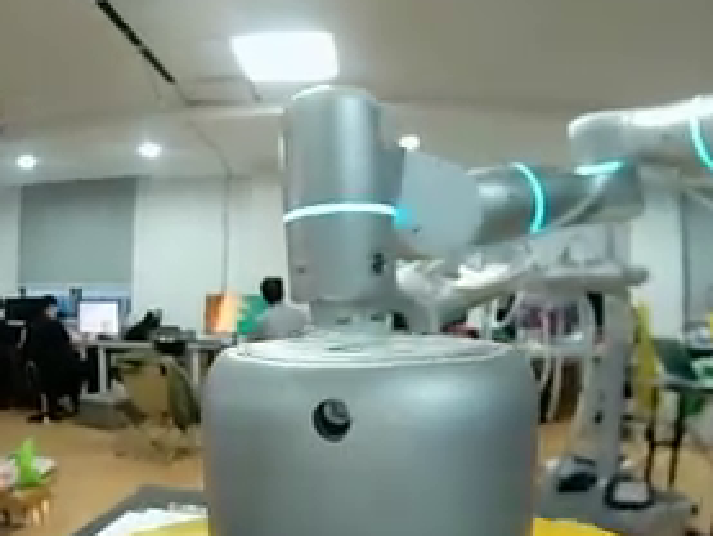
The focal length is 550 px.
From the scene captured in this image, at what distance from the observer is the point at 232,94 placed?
3838mm

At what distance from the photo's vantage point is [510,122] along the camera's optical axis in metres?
4.11

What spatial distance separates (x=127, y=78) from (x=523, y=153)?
3418mm

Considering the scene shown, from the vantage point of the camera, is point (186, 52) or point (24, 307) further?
point (24, 307)

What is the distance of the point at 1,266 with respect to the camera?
5046mm

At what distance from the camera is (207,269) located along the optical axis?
5.11m

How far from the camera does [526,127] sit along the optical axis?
4.22 metres

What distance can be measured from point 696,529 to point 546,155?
12.142 ft

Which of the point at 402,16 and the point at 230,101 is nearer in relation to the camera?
the point at 402,16

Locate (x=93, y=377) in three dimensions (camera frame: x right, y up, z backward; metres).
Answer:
(-2.591, -1.048, -4.850)

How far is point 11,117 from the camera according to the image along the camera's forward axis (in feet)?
12.26

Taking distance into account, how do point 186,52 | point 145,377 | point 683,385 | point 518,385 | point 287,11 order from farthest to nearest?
1. point 145,377
2. point 186,52
3. point 287,11
4. point 683,385
5. point 518,385

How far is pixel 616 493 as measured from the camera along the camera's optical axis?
1.84 meters

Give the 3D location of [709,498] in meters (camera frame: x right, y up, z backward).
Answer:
(1.855, -1.209, -2.254)

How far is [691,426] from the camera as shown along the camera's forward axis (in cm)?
339.4

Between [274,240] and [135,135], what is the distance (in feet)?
5.38

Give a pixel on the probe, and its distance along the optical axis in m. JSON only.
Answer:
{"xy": [374, 506], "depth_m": 0.065}

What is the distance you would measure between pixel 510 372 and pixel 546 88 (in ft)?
13.03
